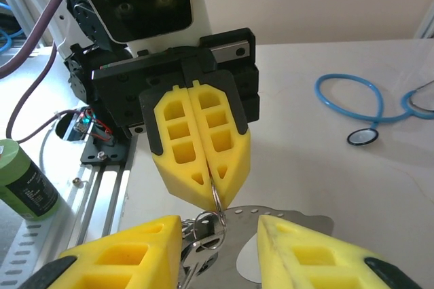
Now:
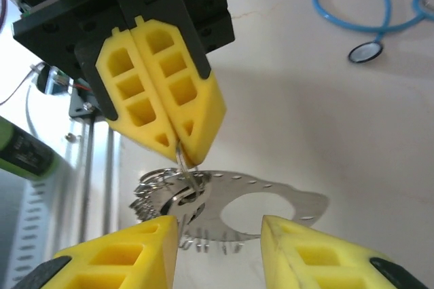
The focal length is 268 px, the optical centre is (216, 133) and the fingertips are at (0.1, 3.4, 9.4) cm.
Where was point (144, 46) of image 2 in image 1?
[196, 102]
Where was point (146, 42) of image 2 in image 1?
[198, 99]
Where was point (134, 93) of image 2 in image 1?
[180, 136]
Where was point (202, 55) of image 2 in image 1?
[241, 116]
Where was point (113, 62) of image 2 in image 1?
[167, 109]
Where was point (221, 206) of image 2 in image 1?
[238, 250]
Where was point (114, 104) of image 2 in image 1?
[162, 142]
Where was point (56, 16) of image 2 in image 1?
[131, 70]
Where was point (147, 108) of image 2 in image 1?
[189, 149]
